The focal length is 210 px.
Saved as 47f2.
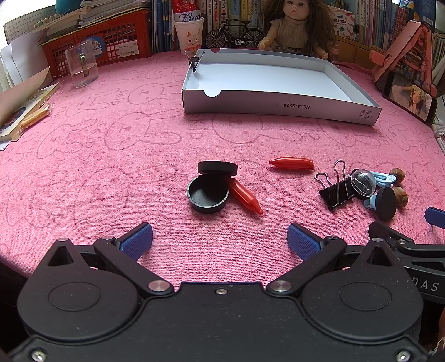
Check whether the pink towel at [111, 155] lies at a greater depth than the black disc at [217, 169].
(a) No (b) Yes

(b)

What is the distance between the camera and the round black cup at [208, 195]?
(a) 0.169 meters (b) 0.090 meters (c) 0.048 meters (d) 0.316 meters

(a)

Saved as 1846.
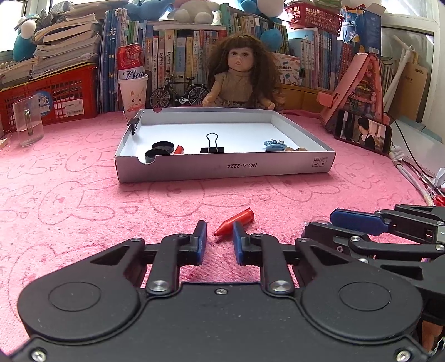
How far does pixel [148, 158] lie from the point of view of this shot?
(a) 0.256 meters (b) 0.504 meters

(a)

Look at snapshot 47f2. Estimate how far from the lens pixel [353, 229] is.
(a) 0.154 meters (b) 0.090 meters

(a)

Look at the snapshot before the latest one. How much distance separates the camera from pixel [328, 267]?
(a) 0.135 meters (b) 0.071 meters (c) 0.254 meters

(b)

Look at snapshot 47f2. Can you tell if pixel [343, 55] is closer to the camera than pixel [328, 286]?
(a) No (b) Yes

(a)

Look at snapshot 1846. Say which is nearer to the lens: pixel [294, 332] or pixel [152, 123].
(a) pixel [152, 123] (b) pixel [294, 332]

(b)

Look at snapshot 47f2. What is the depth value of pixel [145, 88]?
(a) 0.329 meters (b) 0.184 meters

(a)

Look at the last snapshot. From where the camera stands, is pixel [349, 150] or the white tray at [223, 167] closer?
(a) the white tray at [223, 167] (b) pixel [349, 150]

(a)

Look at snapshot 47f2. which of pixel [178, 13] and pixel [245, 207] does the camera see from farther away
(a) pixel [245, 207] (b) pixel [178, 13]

(b)

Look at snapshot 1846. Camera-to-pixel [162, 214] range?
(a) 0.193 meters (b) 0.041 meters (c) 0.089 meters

(a)

